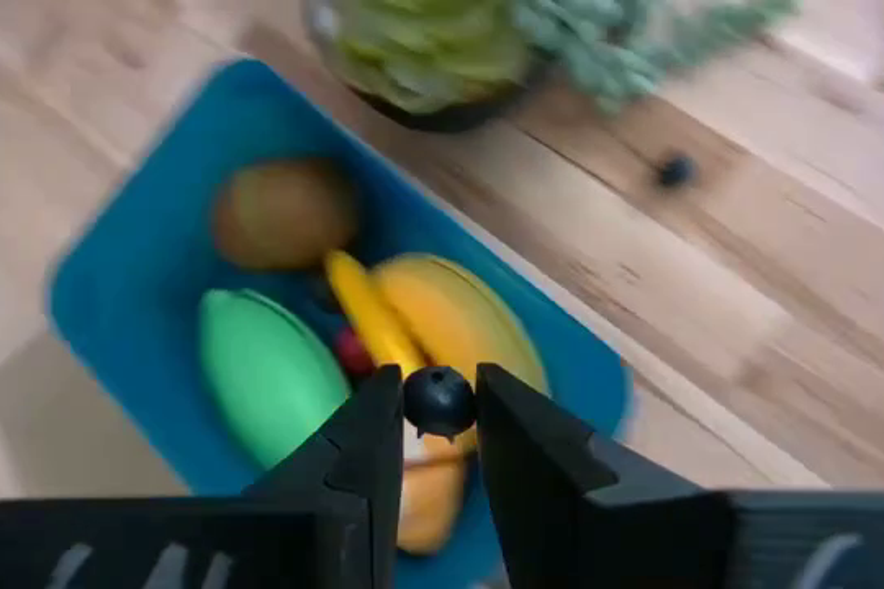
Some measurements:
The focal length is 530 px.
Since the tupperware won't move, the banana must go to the left in the image to meet it.
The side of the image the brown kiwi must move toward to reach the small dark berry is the right.
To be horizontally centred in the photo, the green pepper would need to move right.
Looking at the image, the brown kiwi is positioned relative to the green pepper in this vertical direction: up.
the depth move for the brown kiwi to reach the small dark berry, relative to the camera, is closer
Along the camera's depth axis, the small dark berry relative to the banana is closer.
